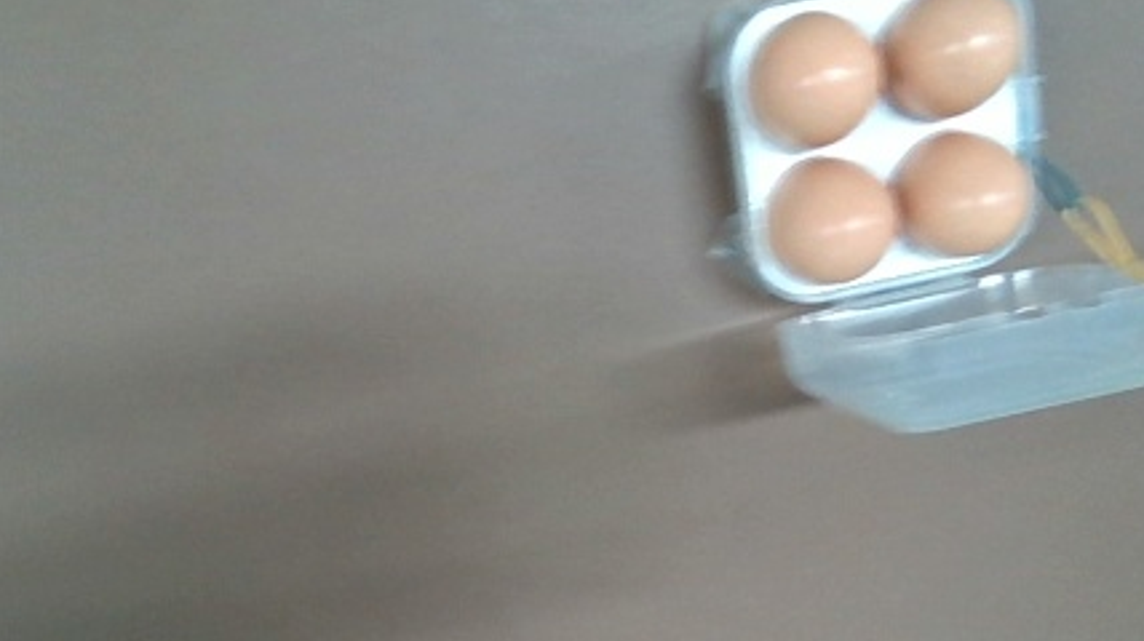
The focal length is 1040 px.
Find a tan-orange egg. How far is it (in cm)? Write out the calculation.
Location: (966, 193)
Opposite edges: (896, 194), (1030, 194)
Apparent size = 1030 - 896 = 134 px
Real size: about 4.2 cm
Depth = focal length * real size / apparent size = 1040 * 4.2 / 134 = 32.6 cm
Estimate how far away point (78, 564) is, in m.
0.399
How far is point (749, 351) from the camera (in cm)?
39.7
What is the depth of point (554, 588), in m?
0.421
